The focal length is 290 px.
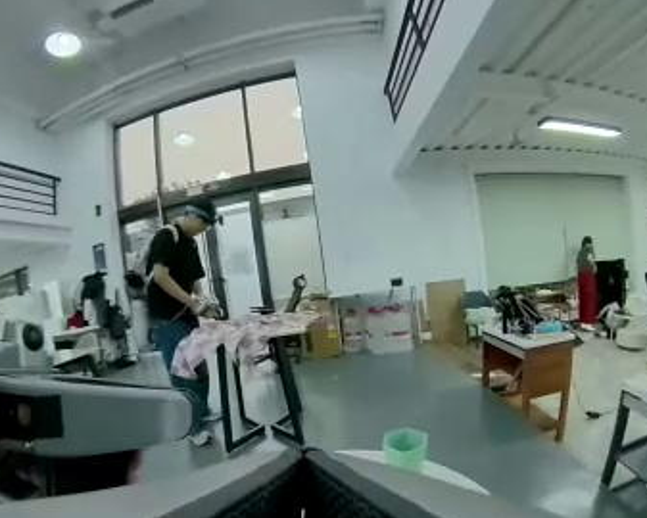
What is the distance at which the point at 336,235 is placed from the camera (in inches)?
166.35

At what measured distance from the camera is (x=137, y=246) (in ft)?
14.71

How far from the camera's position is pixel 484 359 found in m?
2.05

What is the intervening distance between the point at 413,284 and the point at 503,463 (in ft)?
10.21

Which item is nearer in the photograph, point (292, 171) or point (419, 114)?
point (419, 114)

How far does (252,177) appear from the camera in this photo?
4498 mm

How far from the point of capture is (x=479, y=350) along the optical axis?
3444 mm

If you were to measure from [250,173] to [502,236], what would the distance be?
4017mm

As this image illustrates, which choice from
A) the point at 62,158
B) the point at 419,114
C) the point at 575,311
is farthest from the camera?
the point at 62,158

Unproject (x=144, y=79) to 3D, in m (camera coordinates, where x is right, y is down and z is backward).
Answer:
(-2.891, -3.116, -4.091)

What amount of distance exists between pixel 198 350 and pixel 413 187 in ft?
12.34

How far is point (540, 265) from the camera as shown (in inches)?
161.32

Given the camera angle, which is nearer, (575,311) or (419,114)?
(419,114)

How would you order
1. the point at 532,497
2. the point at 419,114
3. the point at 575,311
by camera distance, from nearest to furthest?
the point at 532,497 < the point at 419,114 < the point at 575,311

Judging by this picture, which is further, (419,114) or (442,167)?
(442,167)

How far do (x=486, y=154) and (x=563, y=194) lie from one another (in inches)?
59.17

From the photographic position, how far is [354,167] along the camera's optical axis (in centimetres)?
424.1

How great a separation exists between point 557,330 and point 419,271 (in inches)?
103.14

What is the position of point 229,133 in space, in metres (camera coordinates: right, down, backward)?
(-1.532, -2.135, -4.613)

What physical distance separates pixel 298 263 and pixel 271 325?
9.377ft

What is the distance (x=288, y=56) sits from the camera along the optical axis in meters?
4.33

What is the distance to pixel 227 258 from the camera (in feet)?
14.79

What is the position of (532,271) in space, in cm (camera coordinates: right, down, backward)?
(332.6, 9.9, -410.1)
